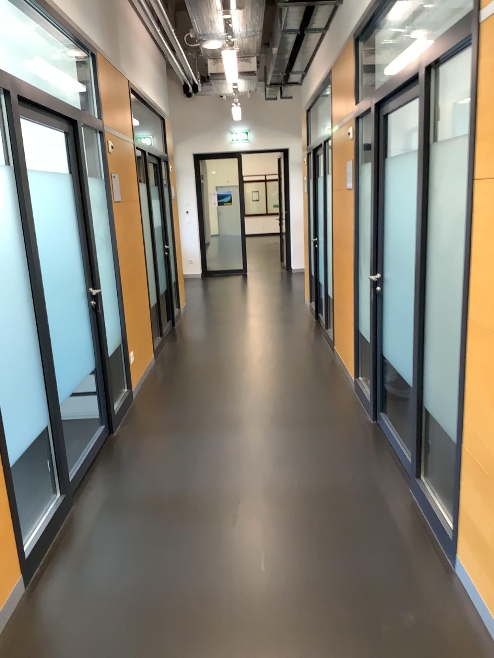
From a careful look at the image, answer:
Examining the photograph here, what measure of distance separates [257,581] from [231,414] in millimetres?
1803

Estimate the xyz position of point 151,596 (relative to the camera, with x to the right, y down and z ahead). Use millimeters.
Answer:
(-378, 1105, 2207)

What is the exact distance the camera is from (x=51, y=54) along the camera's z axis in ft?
14.2

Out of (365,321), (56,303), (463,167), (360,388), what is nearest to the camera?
(463,167)

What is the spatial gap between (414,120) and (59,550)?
257cm

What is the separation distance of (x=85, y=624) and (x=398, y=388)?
197 centimetres

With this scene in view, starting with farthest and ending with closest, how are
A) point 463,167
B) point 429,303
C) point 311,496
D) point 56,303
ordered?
point 56,303 → point 311,496 → point 429,303 → point 463,167

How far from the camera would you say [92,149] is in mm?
3865

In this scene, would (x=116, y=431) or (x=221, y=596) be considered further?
(x=116, y=431)

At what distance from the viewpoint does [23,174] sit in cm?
256

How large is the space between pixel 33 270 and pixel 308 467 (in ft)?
6.04

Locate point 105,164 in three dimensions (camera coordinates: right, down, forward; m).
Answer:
(-1.03, -1.15, 4.02)

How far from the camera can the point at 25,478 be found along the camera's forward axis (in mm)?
2354

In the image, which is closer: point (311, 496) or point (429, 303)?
point (429, 303)

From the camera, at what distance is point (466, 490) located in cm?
211

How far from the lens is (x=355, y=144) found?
3.98 metres

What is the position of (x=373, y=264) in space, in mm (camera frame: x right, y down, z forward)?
(831, -373, 3586)

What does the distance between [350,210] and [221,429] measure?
1.98 meters

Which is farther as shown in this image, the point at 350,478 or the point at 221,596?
the point at 350,478

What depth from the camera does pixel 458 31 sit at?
199 cm

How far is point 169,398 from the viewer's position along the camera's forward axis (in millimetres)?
4418

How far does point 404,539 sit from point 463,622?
1.62ft

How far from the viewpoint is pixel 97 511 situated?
9.27 ft
